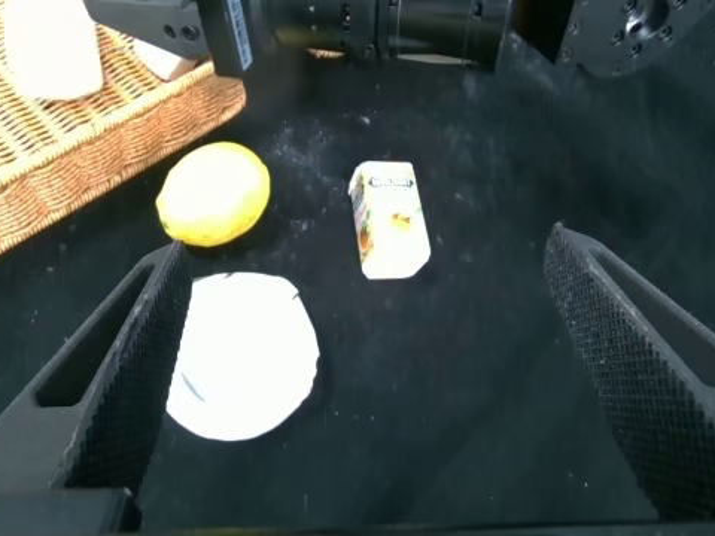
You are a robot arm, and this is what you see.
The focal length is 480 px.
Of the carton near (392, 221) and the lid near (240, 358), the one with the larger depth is the carton.
